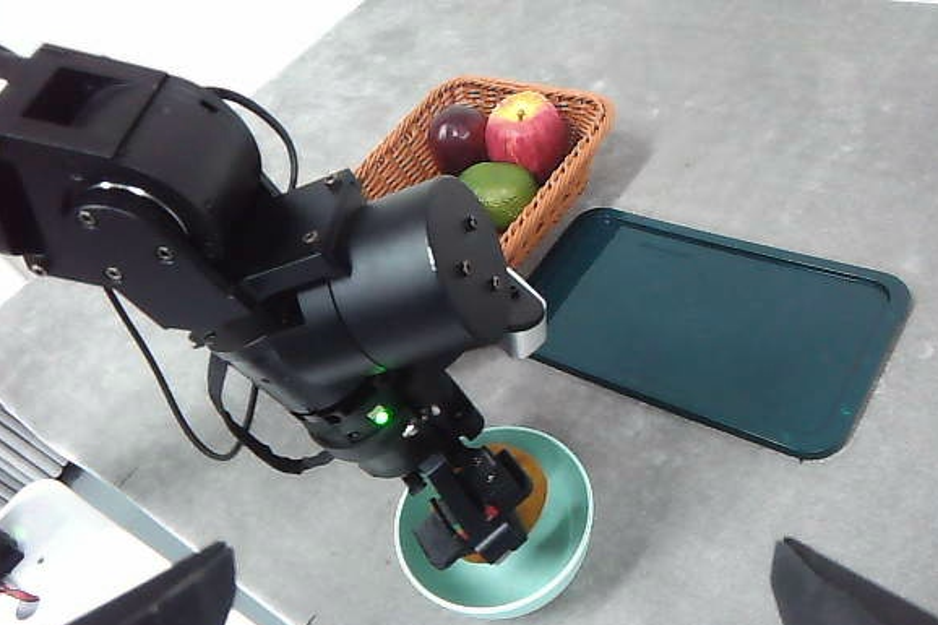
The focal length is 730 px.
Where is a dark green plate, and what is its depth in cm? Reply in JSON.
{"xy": [718, 333], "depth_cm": 53.0}
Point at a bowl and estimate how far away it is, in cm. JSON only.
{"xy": [563, 552], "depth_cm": 43.3}
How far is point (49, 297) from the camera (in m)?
0.759
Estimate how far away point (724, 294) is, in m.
0.550
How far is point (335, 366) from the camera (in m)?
0.285
